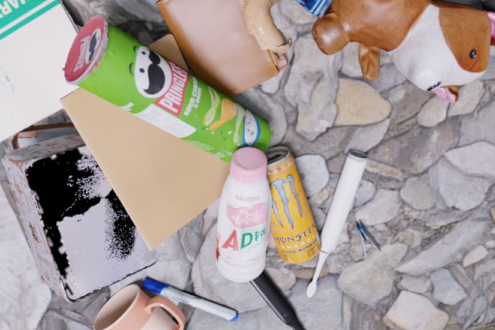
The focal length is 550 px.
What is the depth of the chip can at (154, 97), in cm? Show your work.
Edges: (77, 33), (263, 152)
Actual span parallel to the image plane ≈ 23.7 cm
Apparent span = √((263 - 77)² + (152 - 33)²) = 221 px
Depth = focal length × actual span / apparent span = 550 × 23.7 / 221 = 59.0 cm
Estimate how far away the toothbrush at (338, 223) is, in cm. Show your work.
Edges: (359, 150), (309, 297)
Actual span parallel to the image plane ≈ 20.8 cm
Apparent span = √((359 - 309)² + (297 - 150)²) = 155 px
Depth = focal length × actual span / apparent span = 550 × 20.8 / 155 = 73.8 cm
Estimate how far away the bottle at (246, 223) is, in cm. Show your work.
Edges: (250, 146), (237, 282)
Actual span parallel to the image plane ≈ 16.6 cm
Apparent span = √((250 - 237)² + (282 - 146)²) = 137 px
Depth = focal length × actual span / apparent span = 550 × 16.6 / 137 = 66.6 cm
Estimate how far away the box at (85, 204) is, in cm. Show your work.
Edges: (17, 133), (113, 284)
Actual span parallel to the image plane ≈ 22.1 cm
Apparent span = √((113 - 17)² + (284 - 133)²) = 179 px
Depth = focal length × actual span / apparent span = 550 × 22.1 / 179 = 67.9 cm
